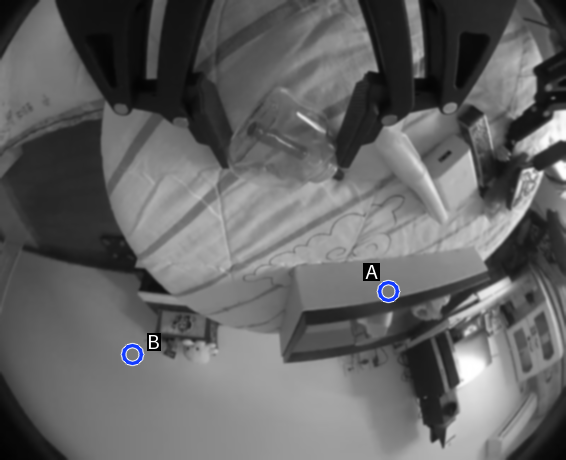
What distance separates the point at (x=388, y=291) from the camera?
Roughly 18.5 centimetres.
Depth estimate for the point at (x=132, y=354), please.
Looks like 88.6 centimetres.
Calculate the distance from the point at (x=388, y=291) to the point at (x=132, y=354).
Estimated: 147.5 centimetres.
